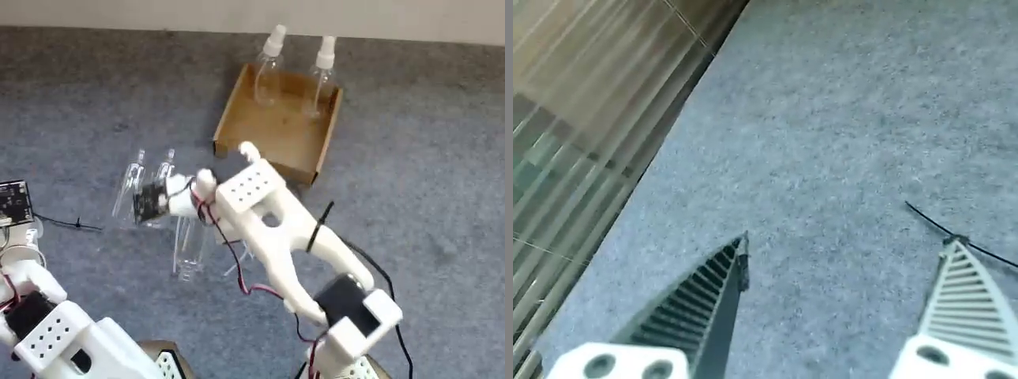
Which is farther from the spot the photo was taken from, the spot at pixel (933, 227) or the spot at pixel (659, 126)? Format: JSON
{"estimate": "spot at pixel (659, 126)"}
Length of the straight line joining the spot at pixel (930, 71) and the spot at pixel (937, 293)? I need it in mm. Format: JSON
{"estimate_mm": 216}
I'm trying to tell which is farther from the camera, the spot at pixel (930, 71) or the spot at pixel (937, 293). Format: JSON
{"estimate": "spot at pixel (930, 71)"}
So how far is the spot at pixel (788, 159) from the spot at pixel (933, 227)? I need it in mm. Format: JSON
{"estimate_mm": 133}
Let me know the depth of the spot at pixel (702, 93). I need it in mm. Format: JSON
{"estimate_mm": 451}
